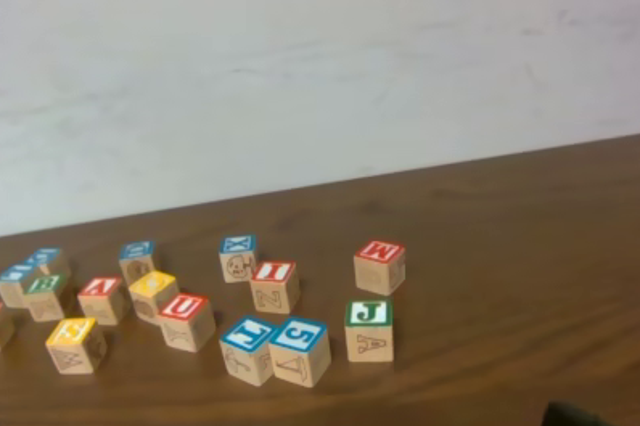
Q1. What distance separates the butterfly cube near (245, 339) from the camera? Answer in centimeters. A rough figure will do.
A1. Its depth is about 34 cm.

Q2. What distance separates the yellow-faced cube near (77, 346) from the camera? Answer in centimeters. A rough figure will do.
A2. Its depth is about 37 cm.

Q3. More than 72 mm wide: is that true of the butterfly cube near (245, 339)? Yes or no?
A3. no

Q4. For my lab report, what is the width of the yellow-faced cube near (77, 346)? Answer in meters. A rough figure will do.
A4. Best guess: 0.04 m.

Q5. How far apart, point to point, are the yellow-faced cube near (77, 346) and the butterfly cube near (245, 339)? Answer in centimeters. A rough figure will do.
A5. 13 cm or so.

